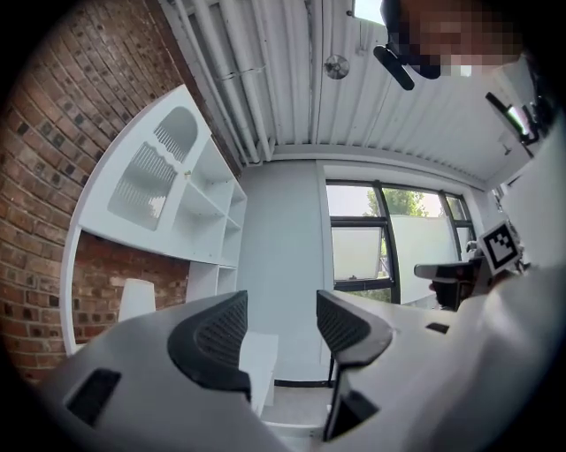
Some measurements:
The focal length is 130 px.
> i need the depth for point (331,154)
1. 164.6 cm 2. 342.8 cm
1
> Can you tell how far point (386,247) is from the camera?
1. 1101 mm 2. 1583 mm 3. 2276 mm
2
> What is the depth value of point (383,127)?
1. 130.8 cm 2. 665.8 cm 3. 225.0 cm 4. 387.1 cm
1
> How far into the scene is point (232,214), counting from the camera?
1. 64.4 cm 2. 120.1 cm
2
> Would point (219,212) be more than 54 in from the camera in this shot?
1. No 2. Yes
1
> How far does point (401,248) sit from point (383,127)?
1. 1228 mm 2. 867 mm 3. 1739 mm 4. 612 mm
3
